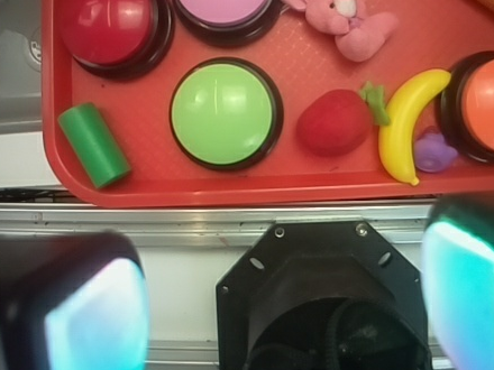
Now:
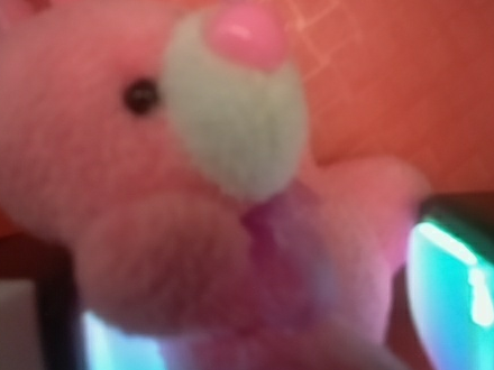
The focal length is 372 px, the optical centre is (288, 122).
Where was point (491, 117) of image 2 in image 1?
[410, 3]
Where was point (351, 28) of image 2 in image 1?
out of view
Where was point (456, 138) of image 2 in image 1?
[402, 11]
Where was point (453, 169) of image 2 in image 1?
[403, 18]
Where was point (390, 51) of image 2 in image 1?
out of view
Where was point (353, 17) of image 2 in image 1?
out of view
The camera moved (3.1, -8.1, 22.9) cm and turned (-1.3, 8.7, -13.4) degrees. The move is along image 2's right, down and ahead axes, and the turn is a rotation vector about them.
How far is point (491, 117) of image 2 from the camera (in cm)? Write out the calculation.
Same point in image 1: (410, 3)
Lens distortion: small
Without the rotation = (410, 3) rotated by (1.3, -8.7, 13.4) degrees = (375, 23)
Disparity in x = 375 − 491 = -116 px
Pixels from centre = 375 − 288 = 87 px
Depth = (focal length × move right − pixels from centre × move ahead) / disparity = (372 × 3.1 − 87 × 22.9) / (-116) = (1153.2 − 1992.3) / (-116) = -839.1 / (-116) = 7.2 cm
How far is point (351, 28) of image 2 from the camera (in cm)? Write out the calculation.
Same point in image 1: out of view, so can't triangulate
Depth by eye ≈ 7.1 cm
